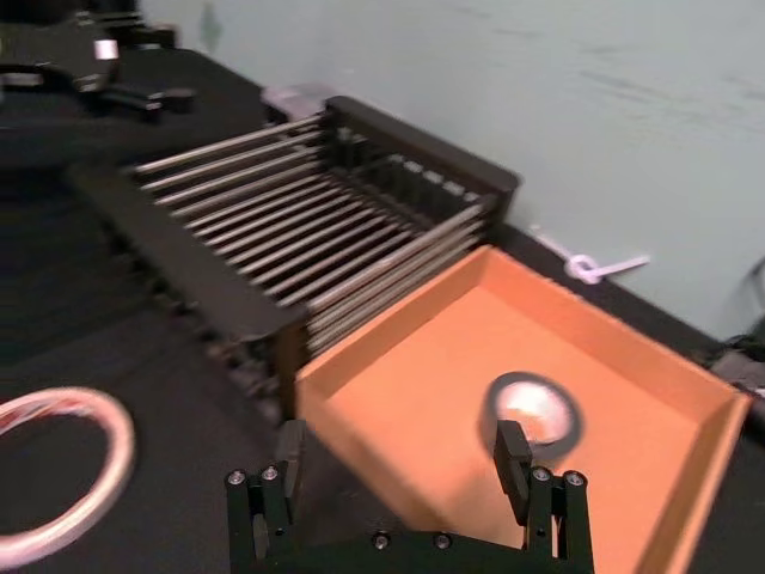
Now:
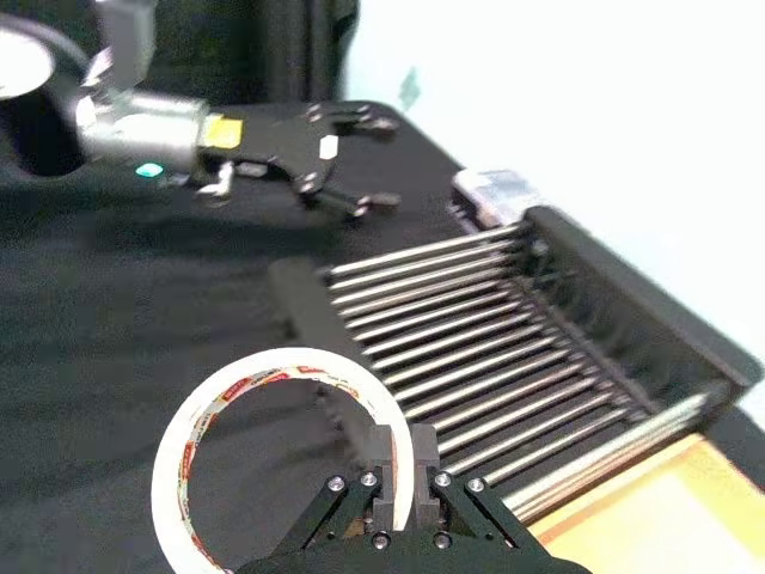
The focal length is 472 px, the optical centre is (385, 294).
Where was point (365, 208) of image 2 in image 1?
[157, 104]
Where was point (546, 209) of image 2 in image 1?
[346, 98]
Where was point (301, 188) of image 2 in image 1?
[83, 88]
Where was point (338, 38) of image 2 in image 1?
out of view
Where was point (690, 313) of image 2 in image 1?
[465, 152]
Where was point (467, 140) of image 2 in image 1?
[275, 67]
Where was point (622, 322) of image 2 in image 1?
[420, 177]
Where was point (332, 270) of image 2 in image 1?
[139, 168]
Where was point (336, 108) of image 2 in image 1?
[108, 14]
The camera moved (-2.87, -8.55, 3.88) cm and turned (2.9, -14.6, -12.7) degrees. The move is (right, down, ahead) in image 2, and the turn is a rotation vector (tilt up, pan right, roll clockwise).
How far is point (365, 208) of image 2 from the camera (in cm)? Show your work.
Same point in image 1: (157, 104)
Lens distortion: small
Corrected for the turn = (157, 104) rotated by (-2.9, 14.6, 12.7) degrees = (333, 115)
Shift in y = 115 − 208 = -93 px
Pixels from centre = 115 − 294 = -179 px
Depth = (focal length × move down − pixels from centre × move ahead) / shift = (472 × (-8.55) − (-179) × 3.88) / (-93) = (-4035.6 − (-694.52)) / (-93) = -3341.08 / (-93) = 35.9 cm
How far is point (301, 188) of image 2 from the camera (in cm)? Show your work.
Same point in image 1: (83, 88)
Lens distortion: small
Corrected for the turn = (83, 88) rotated by (-2.9, 14.6, 12.7) degrees = (277, 94)
Shift in y = 94 − 188 = -94 px
Pixels from centre = 94 − 294 = -200 px
Depth = (focal length × move down − pixels from centre × move ahead) / shift = (472 × (-8.55) − (-200) × 3.88) / (-94) = (-4035.6 − (-776)) / (-94) = -3259.6 / (-94) = 34.7 cm
